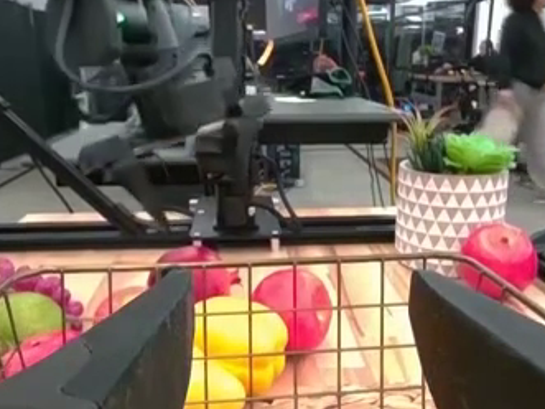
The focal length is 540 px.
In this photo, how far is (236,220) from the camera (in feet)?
2.421

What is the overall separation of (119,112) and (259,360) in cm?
23.8

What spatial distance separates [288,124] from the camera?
1.055m

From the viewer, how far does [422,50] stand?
17.272ft

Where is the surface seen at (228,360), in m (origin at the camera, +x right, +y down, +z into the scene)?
(-0.032, 0.113, 0.389)

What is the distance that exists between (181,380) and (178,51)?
41.3 centimetres

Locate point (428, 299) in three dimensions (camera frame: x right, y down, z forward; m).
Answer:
(0.028, 0.017, 0.098)

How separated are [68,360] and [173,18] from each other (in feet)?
1.444

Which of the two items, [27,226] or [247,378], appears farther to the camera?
[27,226]

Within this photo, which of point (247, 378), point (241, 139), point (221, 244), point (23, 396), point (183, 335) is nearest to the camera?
point (23, 396)

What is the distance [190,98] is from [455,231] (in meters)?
0.333

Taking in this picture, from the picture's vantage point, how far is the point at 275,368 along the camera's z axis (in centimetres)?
41.3

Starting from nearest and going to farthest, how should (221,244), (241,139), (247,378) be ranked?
(247,378) → (241,139) → (221,244)

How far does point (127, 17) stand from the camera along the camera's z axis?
1.386 ft

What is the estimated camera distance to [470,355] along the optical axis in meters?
0.083

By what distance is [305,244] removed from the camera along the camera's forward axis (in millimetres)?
745

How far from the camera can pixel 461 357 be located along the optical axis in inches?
3.37

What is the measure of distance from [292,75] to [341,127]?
1.858 ft

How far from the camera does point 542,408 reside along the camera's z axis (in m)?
0.066

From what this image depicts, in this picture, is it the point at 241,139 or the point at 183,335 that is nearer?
the point at 183,335

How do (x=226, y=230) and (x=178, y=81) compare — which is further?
(x=226, y=230)

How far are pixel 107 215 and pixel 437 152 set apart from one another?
44.1 centimetres

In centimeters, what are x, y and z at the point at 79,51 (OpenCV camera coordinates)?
(-15.3, -12.1, 41.8)
